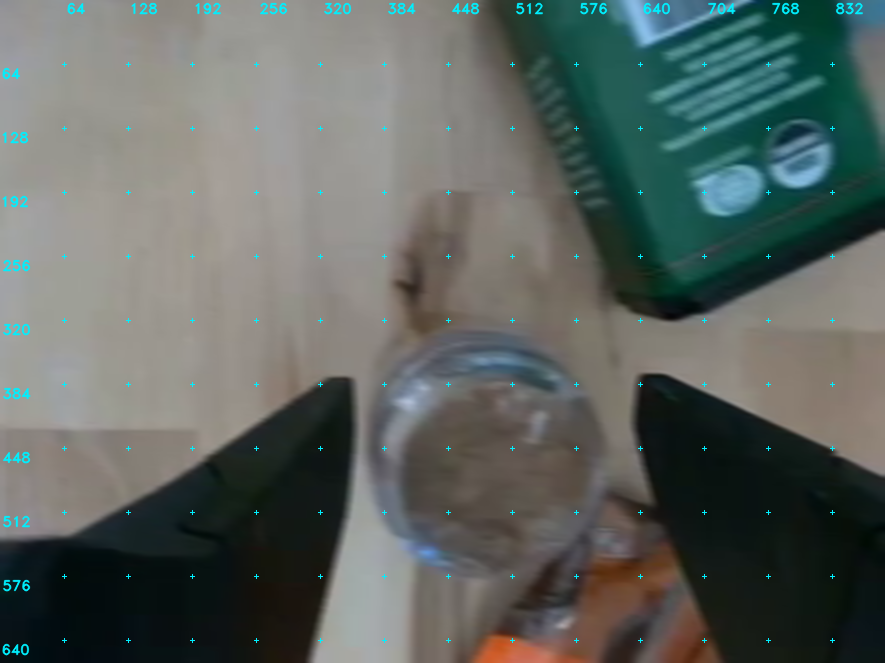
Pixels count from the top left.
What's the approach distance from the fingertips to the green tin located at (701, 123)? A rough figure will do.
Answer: about 34 mm
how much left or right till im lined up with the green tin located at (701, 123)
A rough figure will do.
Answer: right: 40 mm
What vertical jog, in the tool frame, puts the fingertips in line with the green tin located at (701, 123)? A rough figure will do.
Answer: up: 43 mm
